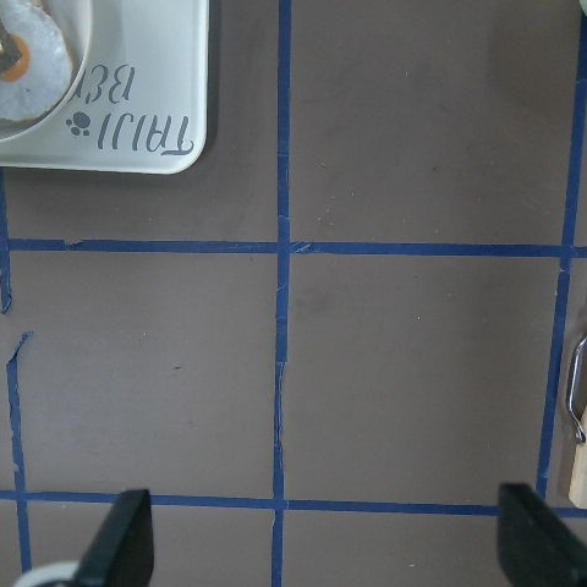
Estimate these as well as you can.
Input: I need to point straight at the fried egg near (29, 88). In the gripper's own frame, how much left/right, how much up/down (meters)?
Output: left 0.214 meters and up 0.189 meters
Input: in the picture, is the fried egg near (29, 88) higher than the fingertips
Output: yes
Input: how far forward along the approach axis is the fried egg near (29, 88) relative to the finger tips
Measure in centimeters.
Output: 32.0 centimeters
